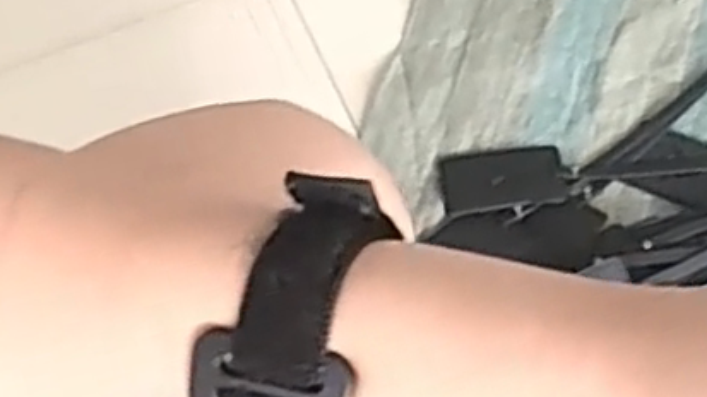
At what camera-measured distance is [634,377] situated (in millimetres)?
202

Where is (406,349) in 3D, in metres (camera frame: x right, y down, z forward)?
(0.011, 0.031, 0.222)

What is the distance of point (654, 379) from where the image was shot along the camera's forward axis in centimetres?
20.0

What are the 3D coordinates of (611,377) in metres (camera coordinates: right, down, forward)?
(0.050, 0.035, 0.204)

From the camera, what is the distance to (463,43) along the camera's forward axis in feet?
3.04

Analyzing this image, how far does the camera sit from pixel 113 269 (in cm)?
25.3

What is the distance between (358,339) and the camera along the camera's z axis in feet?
0.74

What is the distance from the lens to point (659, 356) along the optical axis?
0.657 ft

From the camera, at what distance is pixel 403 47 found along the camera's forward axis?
94.1 centimetres

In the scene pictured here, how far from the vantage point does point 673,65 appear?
0.90 m

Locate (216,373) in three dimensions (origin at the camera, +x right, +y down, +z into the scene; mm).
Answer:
(-28, 37, 236)

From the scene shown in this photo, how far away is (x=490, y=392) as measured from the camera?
0.709ft
